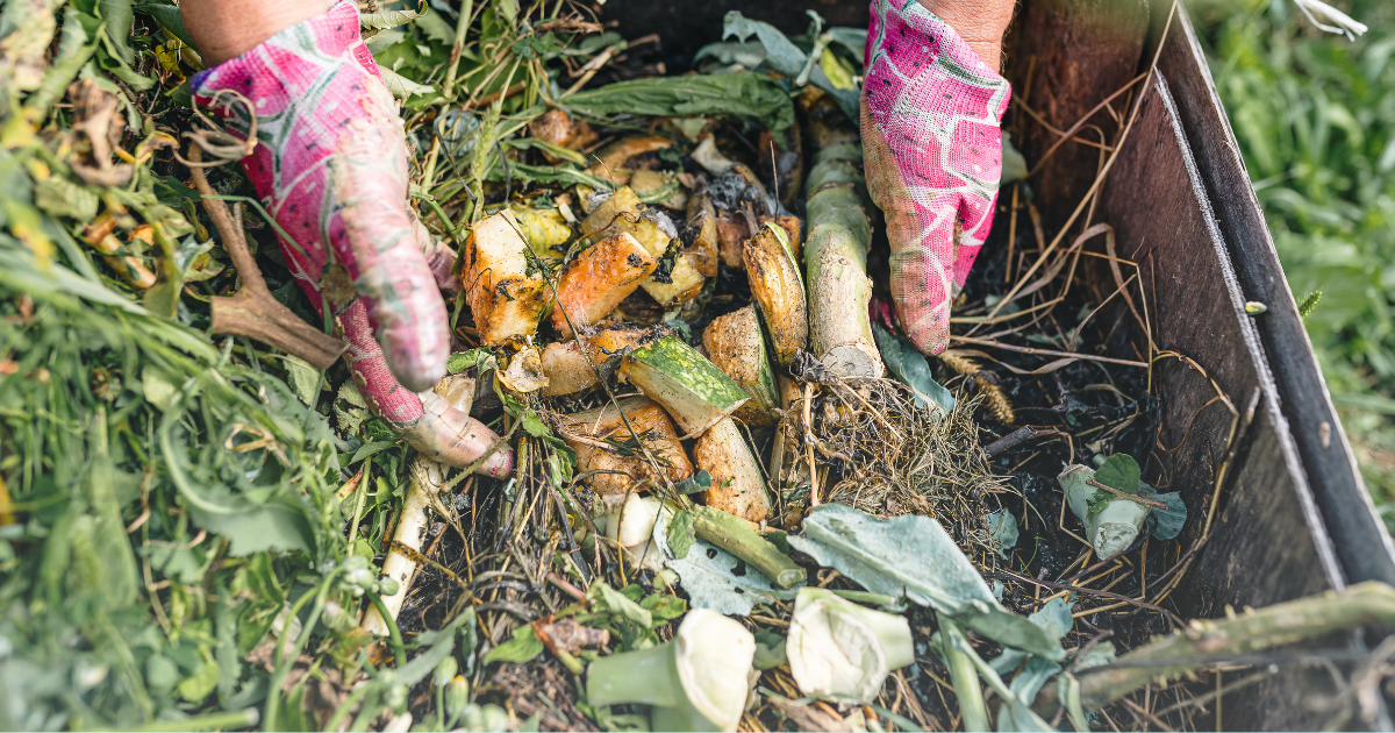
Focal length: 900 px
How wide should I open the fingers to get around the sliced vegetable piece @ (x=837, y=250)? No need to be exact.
It's about 0.04 m across.
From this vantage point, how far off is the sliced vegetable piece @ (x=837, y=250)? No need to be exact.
Close to 0.57 m.
